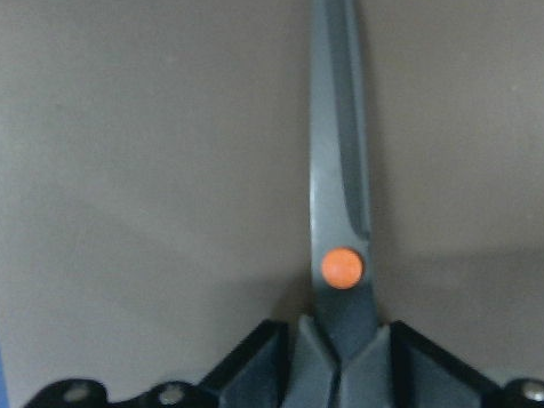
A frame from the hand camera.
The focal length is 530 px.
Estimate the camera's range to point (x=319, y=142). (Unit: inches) around 5.2 inches
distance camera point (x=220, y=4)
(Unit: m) around 0.132 metres
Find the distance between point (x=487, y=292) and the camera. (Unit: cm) around 14.2 centimetres
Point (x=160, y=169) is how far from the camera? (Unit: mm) around 142 millimetres
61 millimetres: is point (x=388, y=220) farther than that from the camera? yes
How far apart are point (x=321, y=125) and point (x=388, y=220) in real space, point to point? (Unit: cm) around 3.1 centimetres
